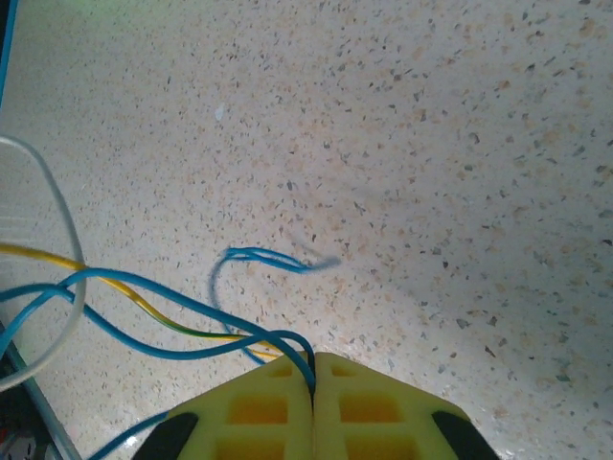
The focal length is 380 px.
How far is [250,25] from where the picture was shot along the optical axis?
0.676 ft

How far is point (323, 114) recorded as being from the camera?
172 millimetres

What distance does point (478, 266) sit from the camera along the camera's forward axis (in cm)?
12.8

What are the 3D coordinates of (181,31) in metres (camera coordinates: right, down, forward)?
(-0.084, -0.134, 0.246)

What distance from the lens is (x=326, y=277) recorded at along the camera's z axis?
165 millimetres

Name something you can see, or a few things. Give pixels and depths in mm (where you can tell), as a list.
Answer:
- tabletop [460,172]: 134 mm
- yellow strand [38,254]

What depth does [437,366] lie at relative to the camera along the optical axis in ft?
0.438

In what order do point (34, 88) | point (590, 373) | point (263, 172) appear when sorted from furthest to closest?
point (34, 88) > point (263, 172) > point (590, 373)

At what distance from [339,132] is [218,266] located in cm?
9.9

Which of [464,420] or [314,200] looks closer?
[464,420]

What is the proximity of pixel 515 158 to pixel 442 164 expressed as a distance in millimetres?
24

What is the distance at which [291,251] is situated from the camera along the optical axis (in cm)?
17.7

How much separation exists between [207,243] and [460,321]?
0.142m

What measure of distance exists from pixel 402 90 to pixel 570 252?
8.4cm

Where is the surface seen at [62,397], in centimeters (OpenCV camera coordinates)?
(-21.1, 14.0, 31.9)

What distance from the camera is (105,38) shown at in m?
0.313

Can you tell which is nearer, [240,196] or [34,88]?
[240,196]

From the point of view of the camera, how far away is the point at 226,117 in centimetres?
21.3
